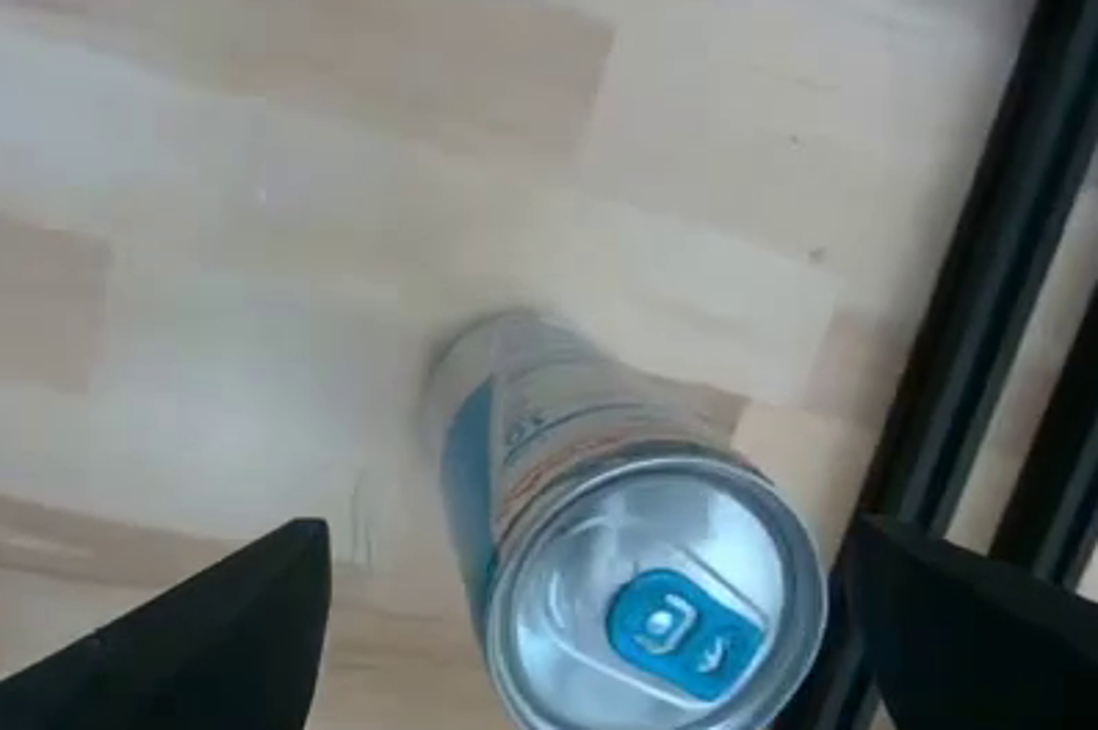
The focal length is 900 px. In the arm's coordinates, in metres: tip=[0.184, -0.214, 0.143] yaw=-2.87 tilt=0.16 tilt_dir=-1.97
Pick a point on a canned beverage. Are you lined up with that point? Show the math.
Canned beverage: pixel (645, 579)
Spot straight below the gripper: (585, 510)
Gap right in the picture: about 0.010 m
Gap up in the picture: about -0.010 m
Picture right, in the arm's axes = (cos(yaw), sin(yaw)) = (cos(-2.87), sin(-2.87)) = (-0.963, -0.268)
Picture up, in the arm's axes = (-sin(yaw), cos(yaw)) = (0.268, -0.963)
Move = gap right * picture right + gap up * picture up = 0.010 * (-0.963, -0.268) + (-0.010) * (0.268, -0.963) = (-0.012, 0.007) m
New position = tip + move = (0.184, -0.214) + (-0.012, 0.007) = (0.172, -0.207) m
Length of the move = sqrt((-0.012)^2 + 0.007^2) = 0.014 m
Lined up (within 0.02 m)? 0.014 < 0.02, so yes
